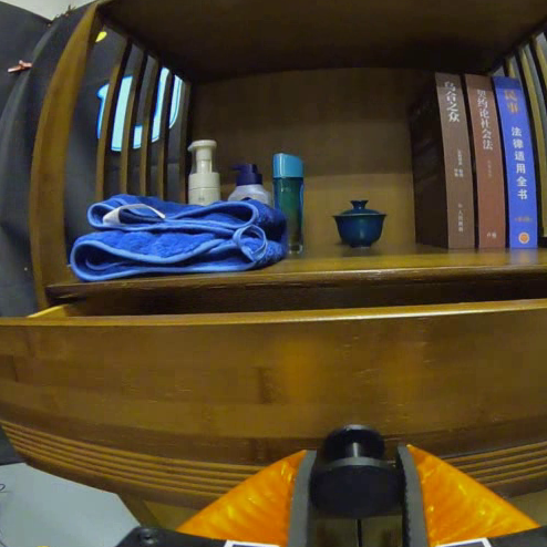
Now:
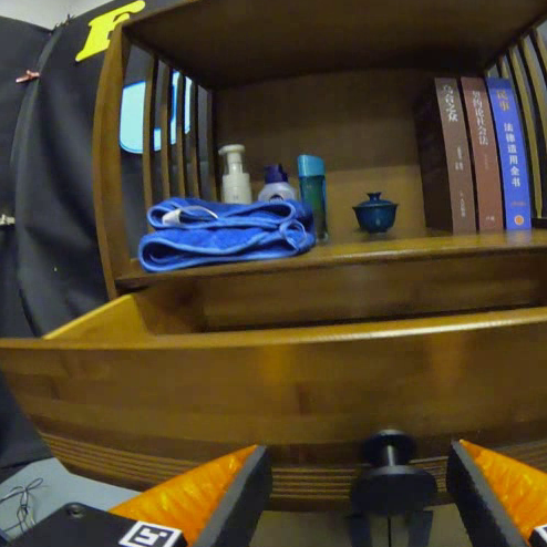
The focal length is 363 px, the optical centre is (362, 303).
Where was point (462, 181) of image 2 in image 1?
[461, 190]
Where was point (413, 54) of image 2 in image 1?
[412, 50]
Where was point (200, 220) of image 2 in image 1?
[145, 221]
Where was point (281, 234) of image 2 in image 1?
[236, 241]
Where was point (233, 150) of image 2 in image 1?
[203, 145]
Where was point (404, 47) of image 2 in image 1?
[404, 41]
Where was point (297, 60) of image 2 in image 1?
[285, 52]
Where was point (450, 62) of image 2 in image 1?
[450, 63]
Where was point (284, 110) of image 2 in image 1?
[266, 106]
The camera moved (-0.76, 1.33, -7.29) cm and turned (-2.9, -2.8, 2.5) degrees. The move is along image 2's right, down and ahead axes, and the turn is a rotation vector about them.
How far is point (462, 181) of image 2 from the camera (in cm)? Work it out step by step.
Same point in image 1: (461, 190)
Lens distortion: too large to triangulate
Depth by eye ≈ 46.1 cm
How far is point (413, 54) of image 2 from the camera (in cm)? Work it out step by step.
Same point in image 1: (412, 50)
Lens distortion: too large to triangulate
Depth by eye ≈ 48.1 cm
